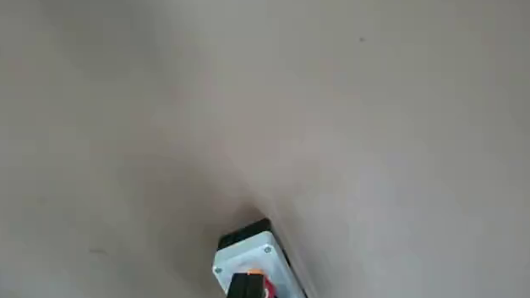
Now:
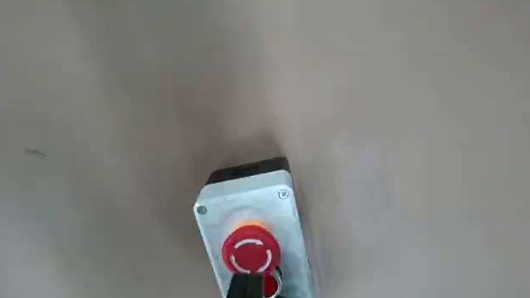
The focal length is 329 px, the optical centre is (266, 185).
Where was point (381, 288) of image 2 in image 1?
[360, 293]
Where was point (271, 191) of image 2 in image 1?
[261, 249]
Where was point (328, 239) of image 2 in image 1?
[312, 266]
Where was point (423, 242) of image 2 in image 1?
[380, 254]
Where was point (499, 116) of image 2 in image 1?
[405, 160]
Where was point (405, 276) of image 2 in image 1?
[375, 281]
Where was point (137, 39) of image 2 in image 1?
[153, 164]
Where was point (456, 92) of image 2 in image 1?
[371, 152]
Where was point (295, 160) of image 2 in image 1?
[274, 218]
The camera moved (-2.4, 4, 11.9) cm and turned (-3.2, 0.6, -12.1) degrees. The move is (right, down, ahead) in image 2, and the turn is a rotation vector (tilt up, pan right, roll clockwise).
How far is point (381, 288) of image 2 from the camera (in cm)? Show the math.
In image 1: (360, 293)
Lens distortion: small
Corrected for the turn = (360, 293) rotated by (3.2, -0.6, 12.1) degrees = (332, 289)
Shift in x = 332 − 381 = -49 px
Pixels from centre = 332 − 266 = 66 px
Depth = (focal length × move right − pixels from centre × move ahead) / shift = (329 × (-2.4) − 66 × 11.9) / (-49) = (-789.6 − 785.4) / (-49) = -1575 / (-49) = 32.1 cm
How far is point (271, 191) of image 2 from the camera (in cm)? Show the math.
In image 1: (261, 249)
Lens distortion: small
Corrected for the turn = (261, 249) rotated by (3.2, -0.6, 12.1) degrees = (246, 227)
Shift in y = 227 − 191 = 36 px
Pixels from centre = 227 − 185 = 42 px
Depth = (focal length × move down − pixels from centre × move ahead) / shift = (329 × 4 − 42 × 11.9) / 36 = (1316 − 499.8) / 36 = 816.2 / 36 = 22.7 cm
